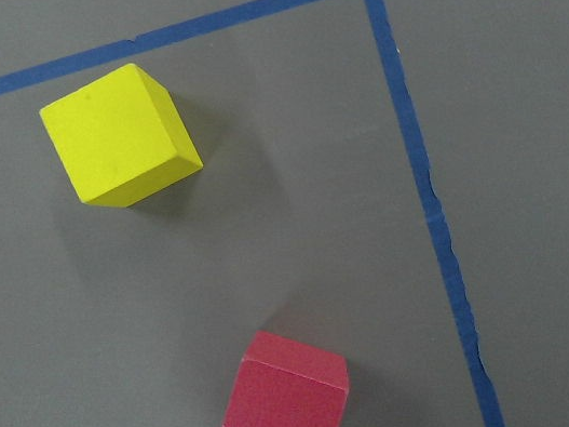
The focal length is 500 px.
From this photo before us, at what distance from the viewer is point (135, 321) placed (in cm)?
27.9

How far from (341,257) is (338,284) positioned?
0.048 ft

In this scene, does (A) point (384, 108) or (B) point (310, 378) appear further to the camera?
(A) point (384, 108)

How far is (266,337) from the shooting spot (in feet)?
0.863

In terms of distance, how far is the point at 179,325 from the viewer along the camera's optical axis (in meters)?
0.278

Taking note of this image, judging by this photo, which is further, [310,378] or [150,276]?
[150,276]

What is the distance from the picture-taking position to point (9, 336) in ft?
0.935

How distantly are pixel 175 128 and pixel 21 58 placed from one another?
0.359ft

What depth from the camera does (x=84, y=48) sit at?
0.280 metres

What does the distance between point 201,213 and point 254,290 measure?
2.01 inches

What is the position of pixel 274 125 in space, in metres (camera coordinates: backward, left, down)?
(-0.273, 0.005, -0.048)

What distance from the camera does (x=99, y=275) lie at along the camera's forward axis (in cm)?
28.1

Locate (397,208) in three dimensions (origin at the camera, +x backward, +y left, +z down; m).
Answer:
(-0.269, -0.061, -0.003)

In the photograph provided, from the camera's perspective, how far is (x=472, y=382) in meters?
0.267

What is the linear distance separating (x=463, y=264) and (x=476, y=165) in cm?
5.3

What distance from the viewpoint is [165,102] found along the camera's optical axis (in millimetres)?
258

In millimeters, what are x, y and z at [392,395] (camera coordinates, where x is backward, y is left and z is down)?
(-270, -58, 97)

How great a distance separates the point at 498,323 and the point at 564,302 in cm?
3.6

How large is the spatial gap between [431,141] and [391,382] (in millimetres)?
131

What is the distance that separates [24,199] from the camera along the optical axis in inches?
11.16
